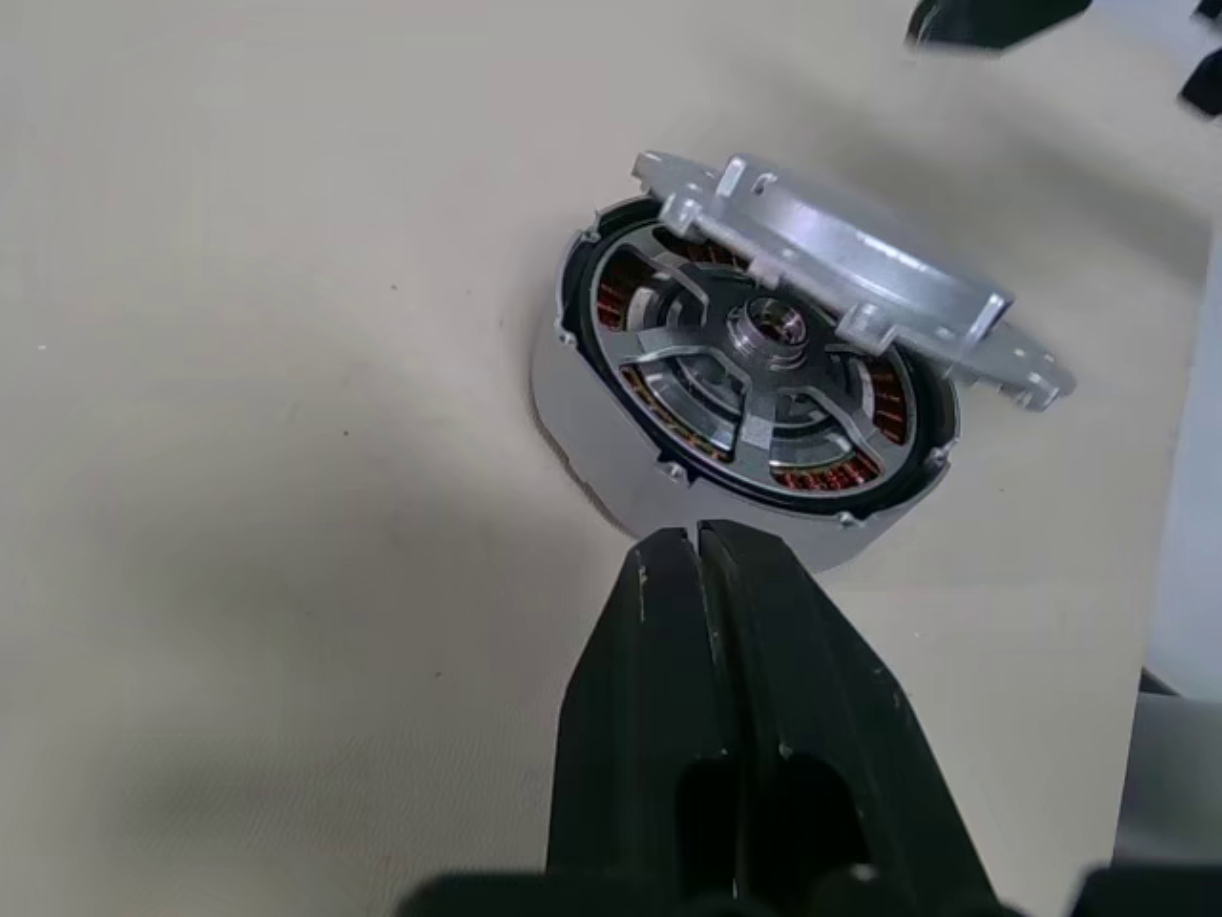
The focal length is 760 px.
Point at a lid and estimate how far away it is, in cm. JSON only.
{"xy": [804, 234], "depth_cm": 14.0}
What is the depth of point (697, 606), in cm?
7.6
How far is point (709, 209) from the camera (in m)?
0.143
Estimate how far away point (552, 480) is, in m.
0.156
